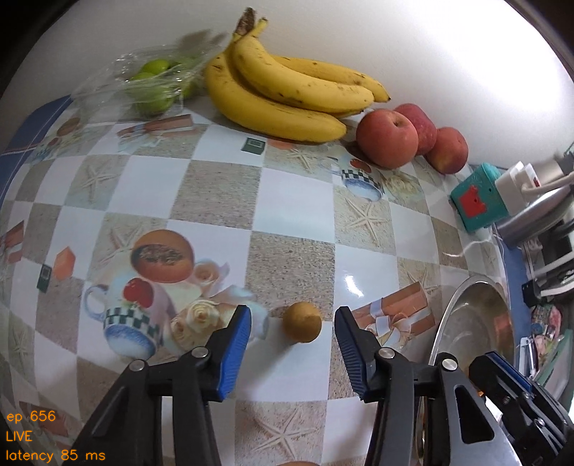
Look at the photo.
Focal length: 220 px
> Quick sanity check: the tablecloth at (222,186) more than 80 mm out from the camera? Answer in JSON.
{"result": true}
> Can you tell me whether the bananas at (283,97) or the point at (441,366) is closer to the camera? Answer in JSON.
{"result": "point at (441,366)"}
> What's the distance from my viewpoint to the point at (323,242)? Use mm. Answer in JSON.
{"result_mm": 176}
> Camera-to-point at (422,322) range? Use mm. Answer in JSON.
{"result_mm": 177}
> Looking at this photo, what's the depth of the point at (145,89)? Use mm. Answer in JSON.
{"result_mm": 146}
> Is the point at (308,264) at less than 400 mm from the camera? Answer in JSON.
{"result": true}
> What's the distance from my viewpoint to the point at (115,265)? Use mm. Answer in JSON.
{"result_mm": 129}
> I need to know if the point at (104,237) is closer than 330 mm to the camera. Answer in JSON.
{"result": true}
